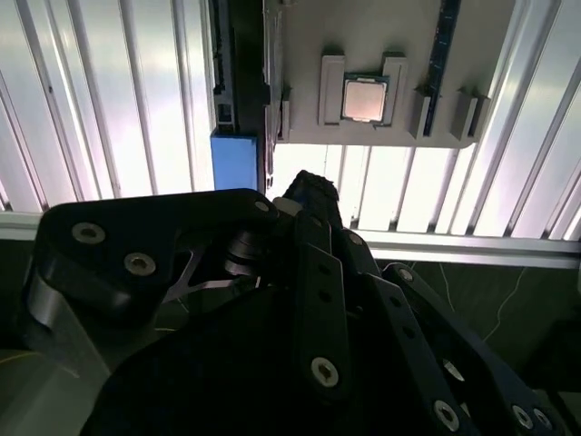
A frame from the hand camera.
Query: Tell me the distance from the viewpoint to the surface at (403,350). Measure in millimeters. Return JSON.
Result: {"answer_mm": 76}
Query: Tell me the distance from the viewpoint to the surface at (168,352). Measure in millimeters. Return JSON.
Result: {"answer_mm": 63}
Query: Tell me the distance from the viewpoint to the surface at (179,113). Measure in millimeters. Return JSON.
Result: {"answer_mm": 316}
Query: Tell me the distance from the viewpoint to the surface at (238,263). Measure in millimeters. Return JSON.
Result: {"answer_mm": 108}
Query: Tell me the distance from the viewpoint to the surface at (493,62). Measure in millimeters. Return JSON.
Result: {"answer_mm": 277}
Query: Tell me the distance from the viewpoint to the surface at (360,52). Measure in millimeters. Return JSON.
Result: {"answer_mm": 275}
